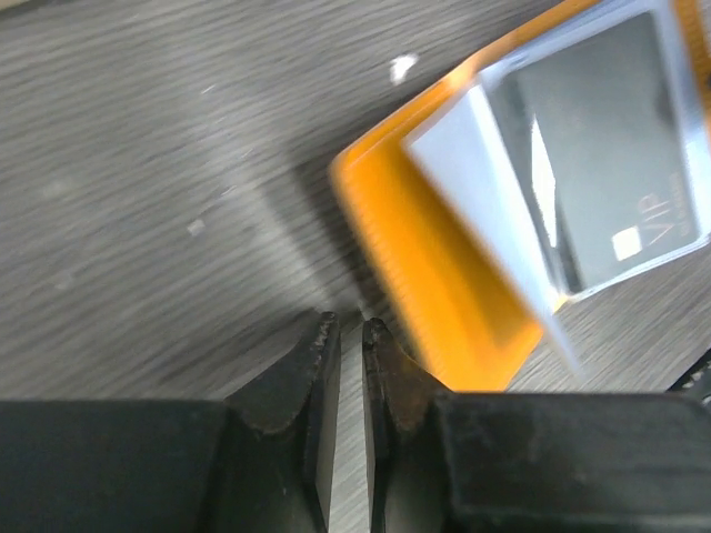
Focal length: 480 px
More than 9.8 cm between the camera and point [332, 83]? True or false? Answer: True
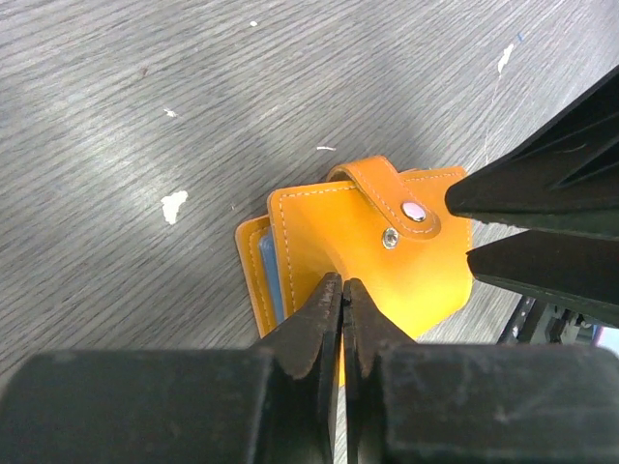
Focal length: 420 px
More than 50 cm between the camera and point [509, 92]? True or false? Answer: False
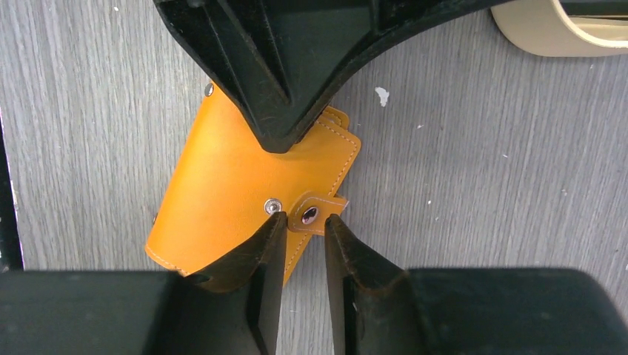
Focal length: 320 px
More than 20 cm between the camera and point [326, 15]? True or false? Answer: False
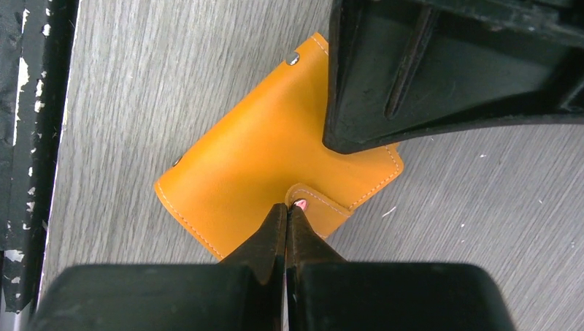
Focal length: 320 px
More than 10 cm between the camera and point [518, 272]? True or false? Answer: True
